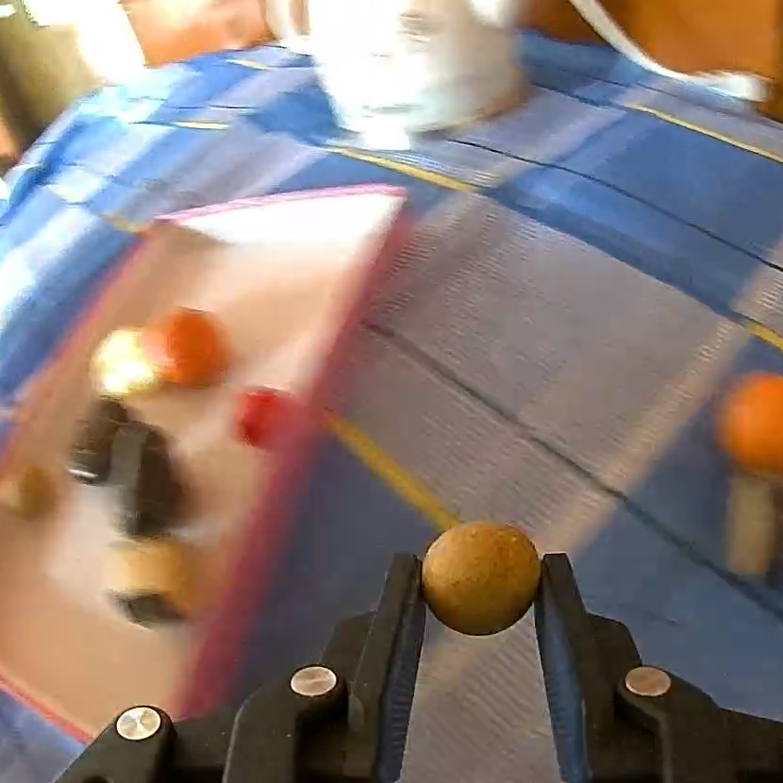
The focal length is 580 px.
> The blue checked cloth located at x=765, y=243 or the small round yellow-brown fruit located at x=482, y=572: which one is farther away from the camera? Return JSON.
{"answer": "blue checked cloth"}
> What's the grasp width for the small round yellow-brown fruit located at x=482, y=572? In inches, please. Return JSON.
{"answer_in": 0.9}
> Camera-to-small tan round fruit located at x=26, y=491 range? In inches, please. Return JSON.
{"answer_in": 9.1}
